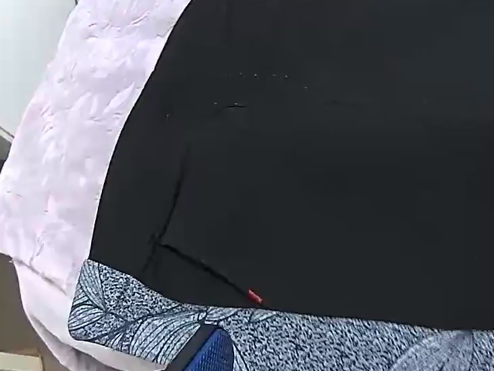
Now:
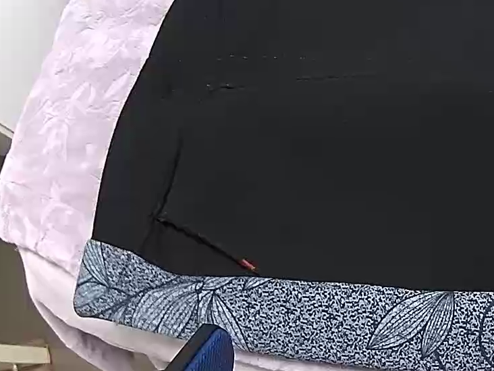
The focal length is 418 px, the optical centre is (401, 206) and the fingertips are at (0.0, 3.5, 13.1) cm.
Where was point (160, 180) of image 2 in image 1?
[163, 201]
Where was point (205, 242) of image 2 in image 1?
[209, 270]
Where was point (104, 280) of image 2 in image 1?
[101, 304]
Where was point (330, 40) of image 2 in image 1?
[344, 61]
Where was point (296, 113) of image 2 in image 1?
[309, 137]
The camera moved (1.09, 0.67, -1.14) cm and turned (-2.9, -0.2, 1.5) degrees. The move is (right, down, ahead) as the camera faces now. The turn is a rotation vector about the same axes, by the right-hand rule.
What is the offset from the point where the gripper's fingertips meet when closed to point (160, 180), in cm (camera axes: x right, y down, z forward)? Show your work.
In image 1: (163, 201)
Lens distortion: too large to triangulate
Depth by eye ≈ 25.2 cm
Right of the camera ≈ -16.5 cm
Down from the camera ≈ -1.8 cm
Offset = (right, down, depth) − fingertips = (-16.5, -1.8, 25.2) − (0.0, 3.5, 13.1) = (-16.5, -5.3, 12.1) cm
Between the fingers? no
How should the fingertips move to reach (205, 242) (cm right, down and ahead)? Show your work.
In image 1: (209, 270)
Lens distortion: too large to triangulate
Depth by eye ≈ 24.0 cm
Right of the camera ≈ -12.3 cm
Down from the camera ≈ 2.3 cm
Offset = (right, down, depth) − fingertips = (-12.3, 2.3, 24.0) − (0.0, 3.5, 13.1) = (-12.3, -1.2, 10.9) cm
Between the fingers? no
